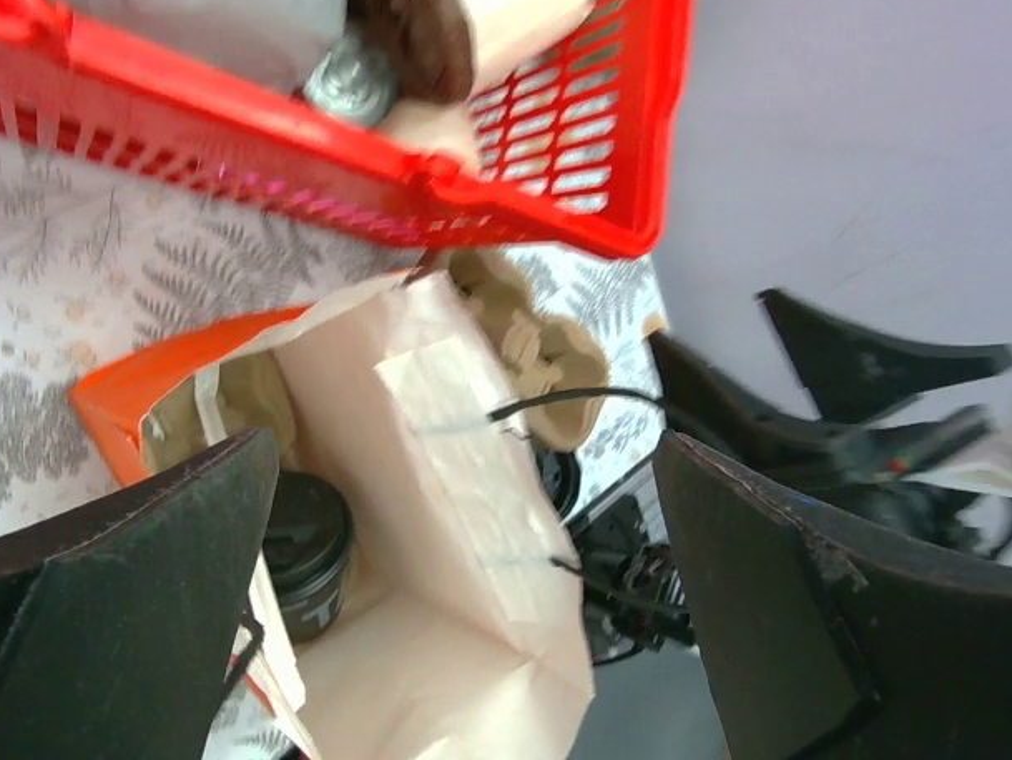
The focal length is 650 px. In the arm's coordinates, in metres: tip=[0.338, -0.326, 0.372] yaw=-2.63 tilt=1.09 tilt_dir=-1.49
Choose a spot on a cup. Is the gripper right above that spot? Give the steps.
Cup: pixel (306, 544)
Where the gripper would land: (134, 419)
Error right in the picture: about 0.070 m
Error up in the picture: about -0.070 m
Picture right, in the arm's axes = (cos(yaw), sin(yaw)) = (cos(-2.63), sin(-2.63)) = (-0.872, -0.490)
Picture up, in the arm's axes = (-sin(yaw), cos(yaw)) = (0.490, -0.872)
Move = error right * picture right + error up * picture up = 0.070 * (-0.872, -0.490) + (-0.070) * (0.490, -0.872) = (-0.095, 0.027) m
New position = tip + move = (0.338, -0.326) + (-0.095, 0.027) = (0.243, -0.299) m
Distance to move = sqrt((-0.095)^2 + 0.027^2) = 0.099 m
Lined up (within 0.02 m)? 0.099 >= 0.02, so no
